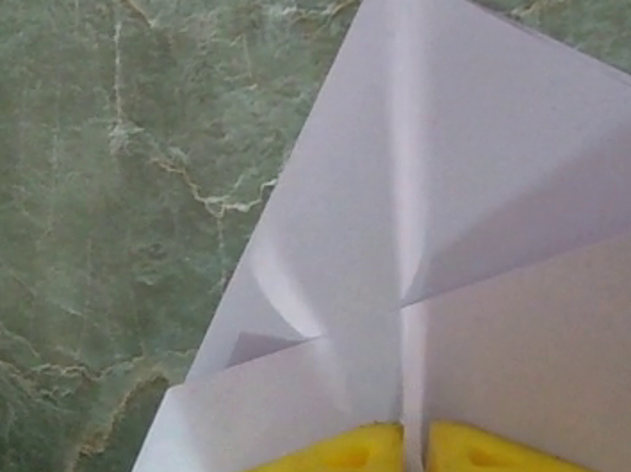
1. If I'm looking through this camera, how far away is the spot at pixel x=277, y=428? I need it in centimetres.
About 10.8 centimetres
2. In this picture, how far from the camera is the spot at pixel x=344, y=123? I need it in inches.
About 3.9 inches
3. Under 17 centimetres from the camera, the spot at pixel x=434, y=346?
Yes
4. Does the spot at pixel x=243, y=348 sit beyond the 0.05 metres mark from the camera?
Yes
